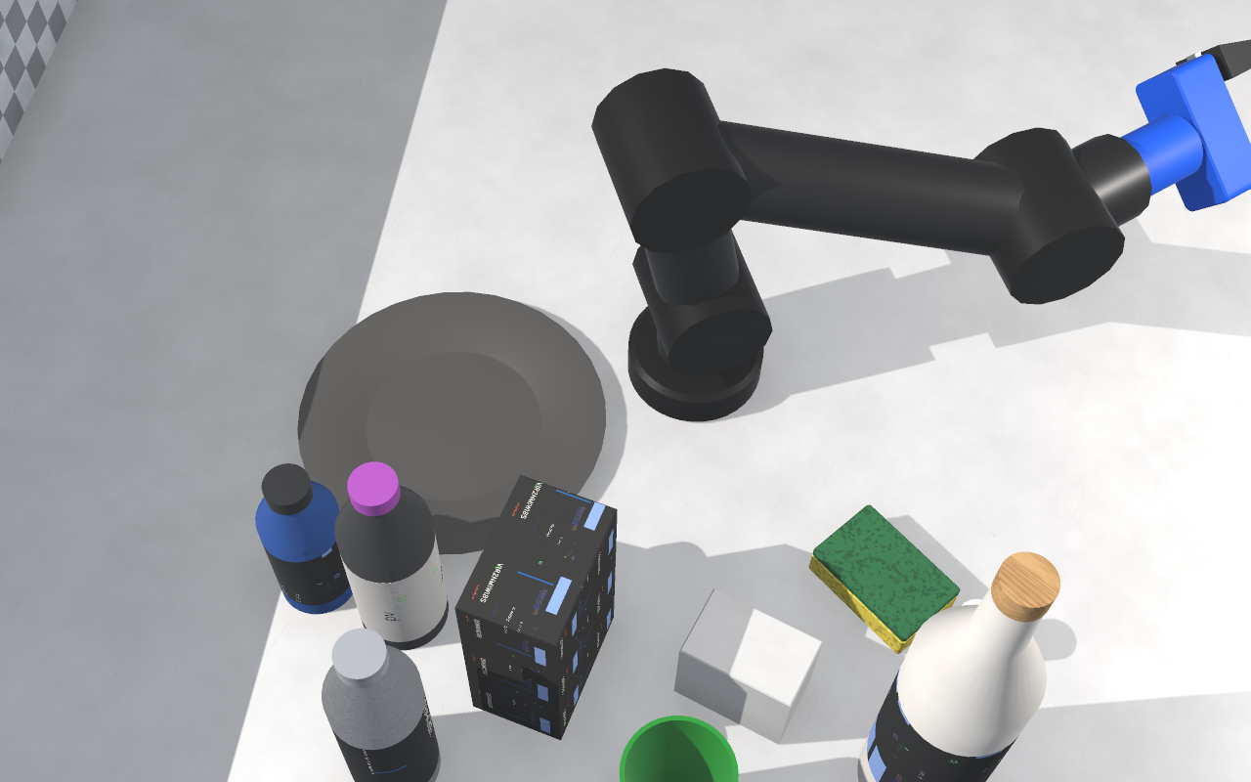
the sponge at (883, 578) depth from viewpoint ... 40.2 inches
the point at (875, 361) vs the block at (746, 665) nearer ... the block at (746, 665)
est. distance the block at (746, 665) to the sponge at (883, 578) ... 5.4 inches
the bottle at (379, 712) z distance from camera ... 33.0 inches
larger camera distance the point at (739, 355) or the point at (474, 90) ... the point at (474, 90)
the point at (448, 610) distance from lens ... 40.6 inches
